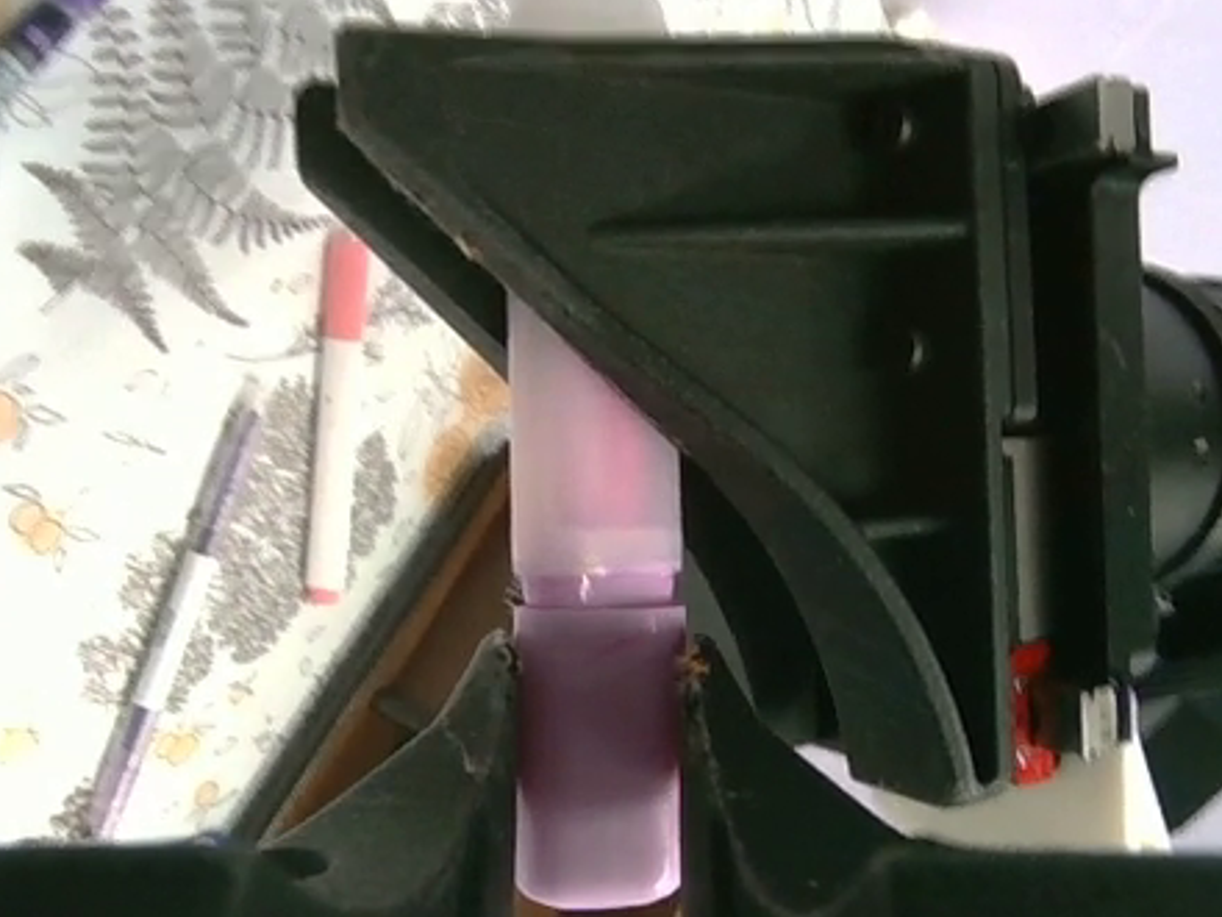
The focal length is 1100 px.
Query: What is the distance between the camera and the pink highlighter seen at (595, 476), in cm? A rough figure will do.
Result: 14 centimeters.
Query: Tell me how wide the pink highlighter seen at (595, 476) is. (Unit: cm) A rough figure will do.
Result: 2 centimeters.
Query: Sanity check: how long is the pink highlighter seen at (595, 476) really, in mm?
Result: 66 millimeters.
